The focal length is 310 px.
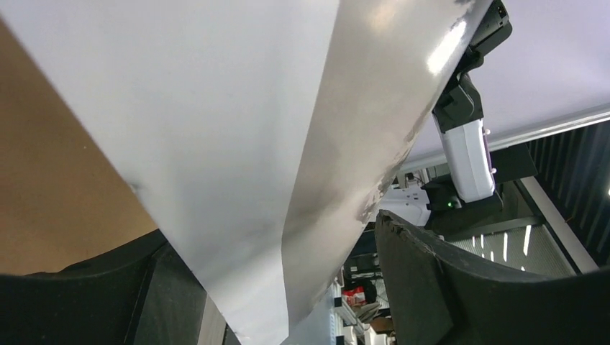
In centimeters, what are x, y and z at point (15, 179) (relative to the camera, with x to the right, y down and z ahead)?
(-24.1, 0.5, 25.6)

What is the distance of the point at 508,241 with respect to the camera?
4028 millimetres

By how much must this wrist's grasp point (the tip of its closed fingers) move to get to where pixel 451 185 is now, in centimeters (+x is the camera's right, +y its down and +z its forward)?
(27.2, 0.5, 41.9)

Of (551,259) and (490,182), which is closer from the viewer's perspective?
(490,182)

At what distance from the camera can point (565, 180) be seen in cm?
353.3

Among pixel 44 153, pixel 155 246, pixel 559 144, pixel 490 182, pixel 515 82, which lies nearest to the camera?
pixel 155 246

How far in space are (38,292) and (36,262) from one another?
28.1 cm

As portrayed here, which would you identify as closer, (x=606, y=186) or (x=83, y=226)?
(x=83, y=226)

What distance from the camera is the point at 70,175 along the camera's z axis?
0.300 meters

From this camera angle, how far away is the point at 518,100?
2.635ft

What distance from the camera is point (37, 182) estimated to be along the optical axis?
0.270 m

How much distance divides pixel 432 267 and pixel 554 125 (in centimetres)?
97.1

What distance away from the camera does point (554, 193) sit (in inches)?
148.08

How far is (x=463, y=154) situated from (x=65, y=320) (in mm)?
511

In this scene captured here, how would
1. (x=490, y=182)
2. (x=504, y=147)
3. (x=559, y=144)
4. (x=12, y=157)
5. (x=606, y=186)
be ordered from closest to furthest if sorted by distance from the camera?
(x=12, y=157) < (x=490, y=182) < (x=504, y=147) < (x=606, y=186) < (x=559, y=144)

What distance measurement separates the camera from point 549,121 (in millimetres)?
822

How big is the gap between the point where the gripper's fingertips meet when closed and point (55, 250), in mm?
252

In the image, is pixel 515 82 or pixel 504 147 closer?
pixel 515 82

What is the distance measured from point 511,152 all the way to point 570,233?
148.40 inches

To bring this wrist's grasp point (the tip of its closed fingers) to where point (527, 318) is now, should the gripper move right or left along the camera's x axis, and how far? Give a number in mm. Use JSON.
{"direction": "right", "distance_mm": 41}

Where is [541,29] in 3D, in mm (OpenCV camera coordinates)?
(532, -325, 692)

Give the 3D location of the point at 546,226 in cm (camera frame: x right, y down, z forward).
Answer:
(301.1, 66.1, 383.5)

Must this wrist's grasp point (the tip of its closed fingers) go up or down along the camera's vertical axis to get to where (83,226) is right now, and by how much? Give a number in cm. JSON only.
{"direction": "down", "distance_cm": 3.3}

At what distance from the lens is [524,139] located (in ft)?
2.758

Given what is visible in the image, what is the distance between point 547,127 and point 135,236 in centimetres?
97.4

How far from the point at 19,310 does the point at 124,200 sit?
0.344 m

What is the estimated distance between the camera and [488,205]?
1.729ft
